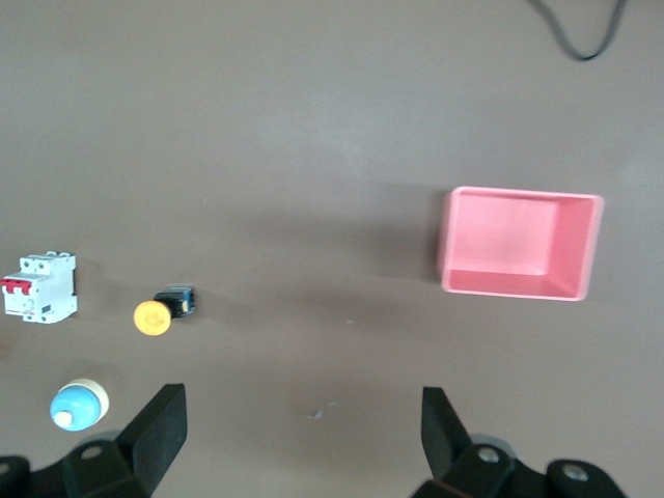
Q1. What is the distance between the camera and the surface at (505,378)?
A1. It's roughly 50.5 cm from the lens.

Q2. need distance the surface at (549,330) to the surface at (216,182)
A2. It's about 44.3 cm.

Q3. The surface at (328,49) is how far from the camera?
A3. Looks like 44.2 cm.

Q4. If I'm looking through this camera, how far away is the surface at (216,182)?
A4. The camera is 47.6 cm from the surface at (216,182).

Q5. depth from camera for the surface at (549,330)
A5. Approximately 49.0 cm.

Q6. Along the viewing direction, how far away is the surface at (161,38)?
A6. That's 44.9 cm.

